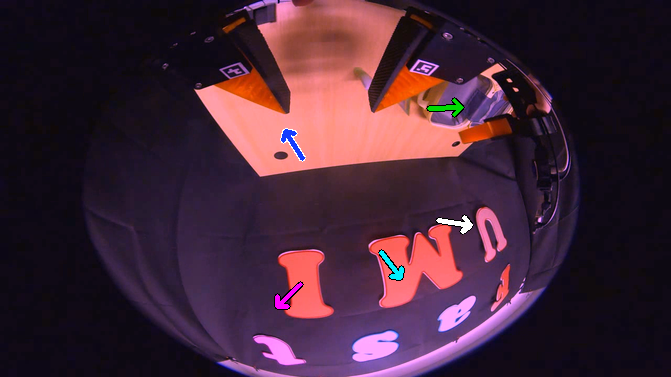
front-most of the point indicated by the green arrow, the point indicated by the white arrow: The point indicated by the green arrow.
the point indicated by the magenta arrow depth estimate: 41 centimetres.
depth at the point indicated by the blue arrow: 50 centimetres.
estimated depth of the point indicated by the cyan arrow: 48 centimetres.
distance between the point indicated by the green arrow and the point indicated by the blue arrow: 63 centimetres.
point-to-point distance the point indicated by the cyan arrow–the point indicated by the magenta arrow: 45 centimetres.
